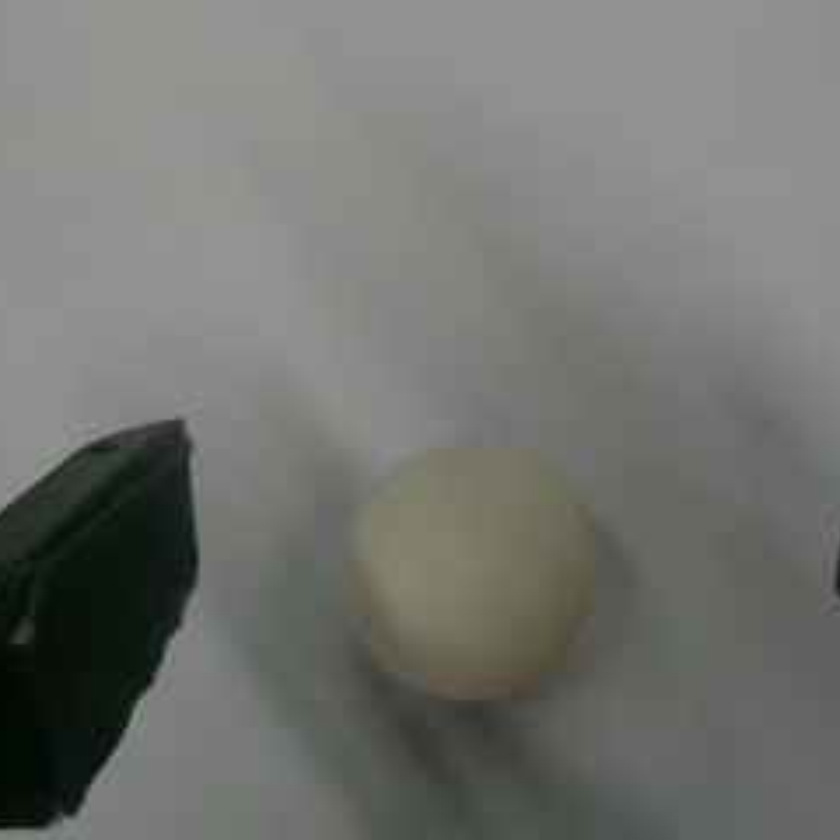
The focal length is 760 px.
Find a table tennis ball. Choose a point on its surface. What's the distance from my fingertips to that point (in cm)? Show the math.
Where the fingertips would meet: at (500, 463), depth: about 11.2 cm
Table tennis ball: at (474, 551), depth: about 11.1 cm
Ahead = object depth - fingertip depth = 11.1 - 11.2 = -0.1 cm
Right of the fingertips: about -0.4 cm
Down from the fingertips: about 1.3 cm
Total distance = sqrt(ahead^2 + right^2 + down^2) = sqrt((-0.1)^2 + (-0.4)^2 + 1.3^2) = 1.4 cm
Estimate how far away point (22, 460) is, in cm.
14.8
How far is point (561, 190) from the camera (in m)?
0.17
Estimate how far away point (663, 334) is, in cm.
16.0
